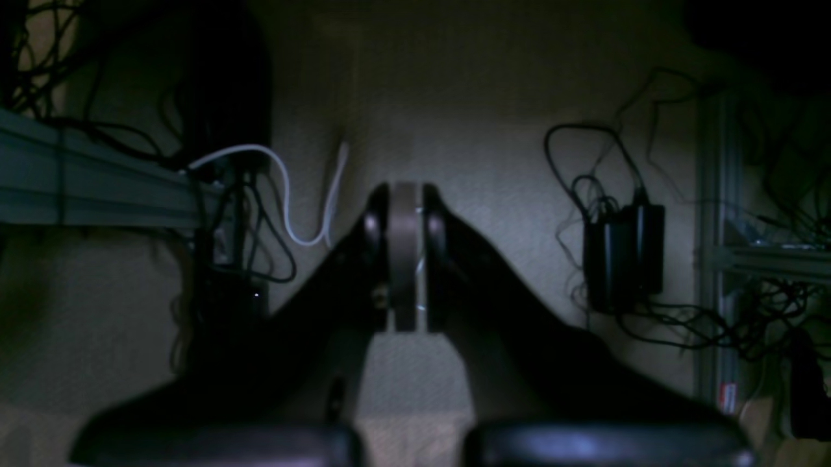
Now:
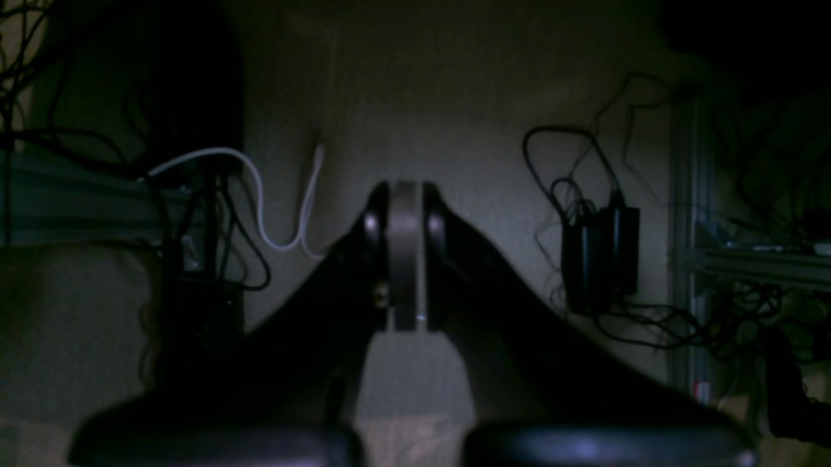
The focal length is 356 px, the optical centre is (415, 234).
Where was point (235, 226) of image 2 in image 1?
[263, 220]
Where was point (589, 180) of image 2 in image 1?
[612, 177]
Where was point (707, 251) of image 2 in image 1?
[735, 249]
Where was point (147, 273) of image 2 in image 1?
[178, 266]
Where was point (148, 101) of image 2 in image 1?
[181, 101]
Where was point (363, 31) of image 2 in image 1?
[386, 31]
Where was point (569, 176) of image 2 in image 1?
[590, 173]
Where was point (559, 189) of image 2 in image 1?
[581, 186]
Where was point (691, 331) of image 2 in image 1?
[718, 331]
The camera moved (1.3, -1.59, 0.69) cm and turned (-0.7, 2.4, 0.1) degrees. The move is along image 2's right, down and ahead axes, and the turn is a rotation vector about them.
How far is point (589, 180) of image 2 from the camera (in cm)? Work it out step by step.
Same point in image 1: (612, 177)
Lens distortion: small
With the camera's turn undone = (612, 177) rotated by (0.7, -2.4, -0.1) degrees = (593, 174)
Shift in y = 174 − 180 = -6 px, too small to triangulate
Estimated depth ≈ 83.3 cm
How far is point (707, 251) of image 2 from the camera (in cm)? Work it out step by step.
Same point in image 1: (735, 249)
Lens distortion: small
With the camera's turn undone = (735, 249) rotated by (0.7, -2.4, -0.1) degrees = (709, 244)
Shift in y = 244 − 251 = -7 px, too small to triangulate
Estimated depth ≈ 78.6 cm
